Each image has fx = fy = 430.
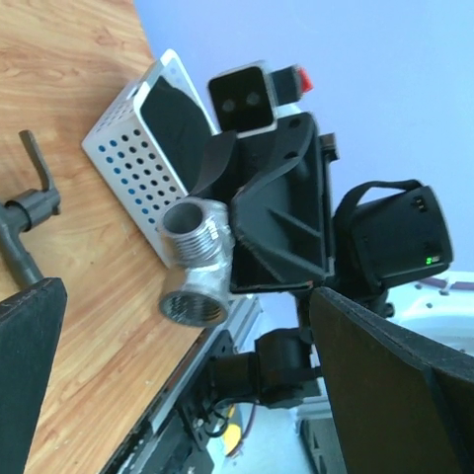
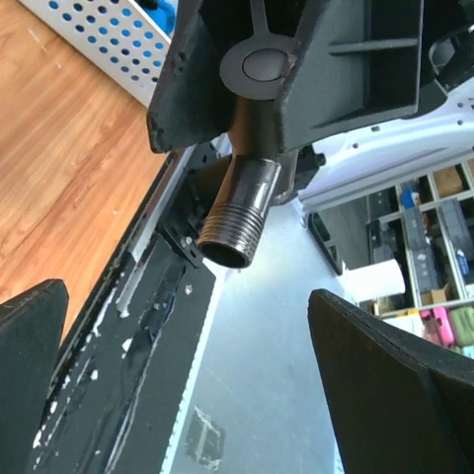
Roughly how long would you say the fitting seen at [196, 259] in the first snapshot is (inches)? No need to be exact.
2 inches.
